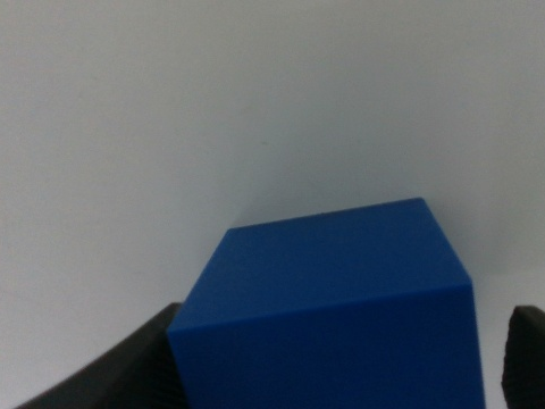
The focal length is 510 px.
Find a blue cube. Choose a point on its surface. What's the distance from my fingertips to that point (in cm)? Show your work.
Where the fingertips would meet: at (354, 340), depth ≈ 11.9 cm
Blue cube: at (324, 322), depth ≈ 9.1 cm
Ahead = object depth − fingertip depth = 9.1 − 11.9 = -2.8 cm
Right of the fingertips ≈ -0.7 cm
Down from the fingertips ≈ -1.1 cm
Total distance = √(ahead² + right² + down²) = √((-2.8)² + (-0.7)² + (-1.1)²) = 3.1 cm
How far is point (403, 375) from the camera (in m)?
0.095
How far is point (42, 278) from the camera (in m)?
0.151
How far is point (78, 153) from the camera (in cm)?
13.9
